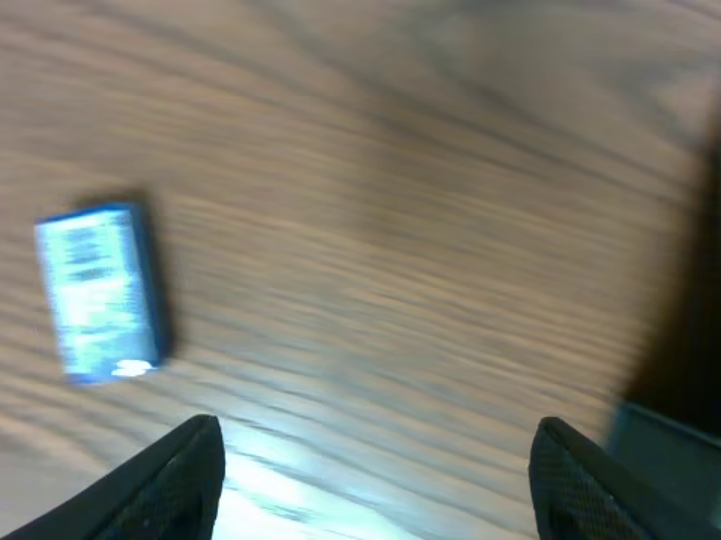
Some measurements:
Point (x=314, y=447) appears at a camera distance of 23.6 centimetres.
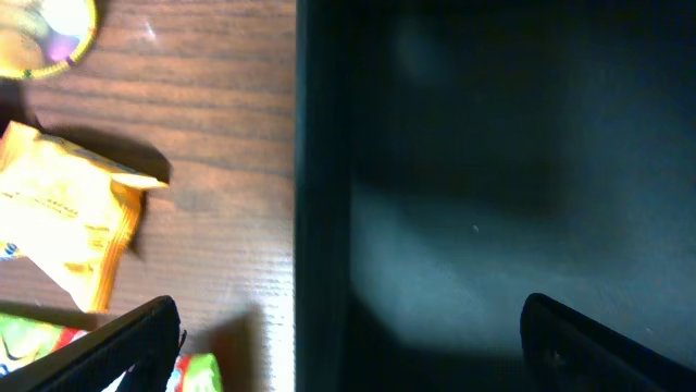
Point (x=419, y=61) appears at a camera distance of 14.7 centimetres.
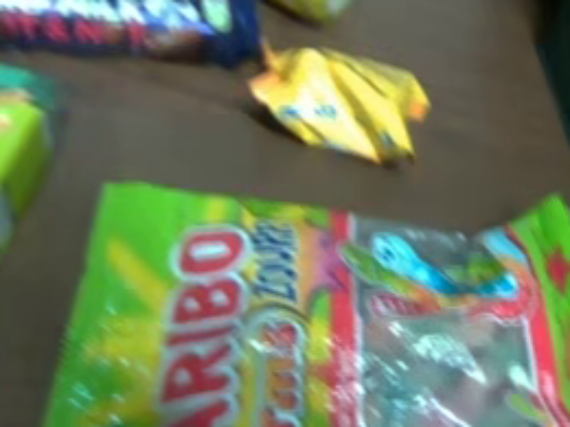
Point (x=522, y=305) appears at a camera distance of 24.4 centimetres.
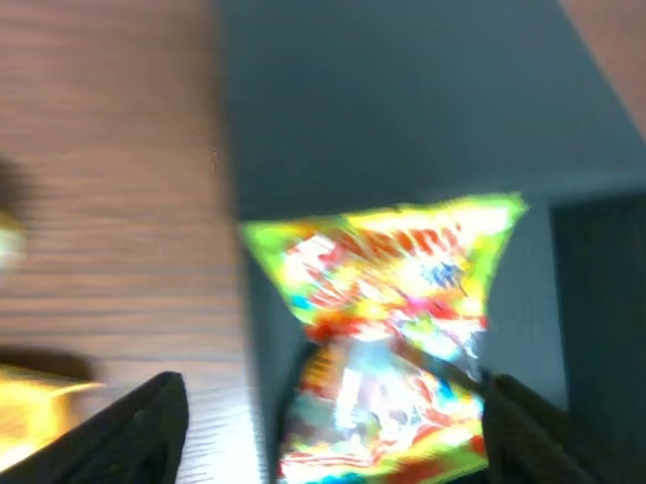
Point (x=444, y=408) appears at a camera distance of 23.6 centimetres.
